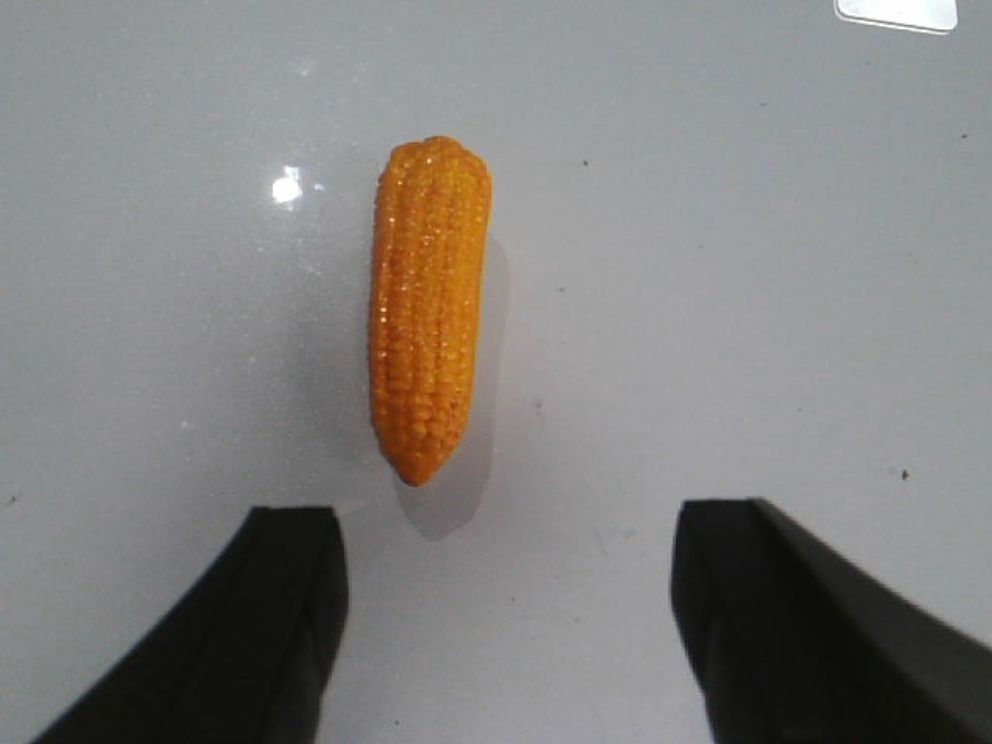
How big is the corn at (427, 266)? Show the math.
Physical size ≈ 13.5 cm
Opposite edges: (406, 480), (440, 136)
Size in pixels = √((440 − 406)² + (480 − 136)²) = 346 px
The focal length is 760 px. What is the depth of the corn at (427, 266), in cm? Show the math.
Depth = focal length × physical size / size in pixels = 760 × 13.5 / 346 = 29.7 cm
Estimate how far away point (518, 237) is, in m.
0.338
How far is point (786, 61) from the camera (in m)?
0.383
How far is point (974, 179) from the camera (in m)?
0.368
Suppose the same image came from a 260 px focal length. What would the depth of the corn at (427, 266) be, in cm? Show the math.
Depth = focal length × physical size / size in pixels = 260 × 13.5 / 346 = 10.1 cm
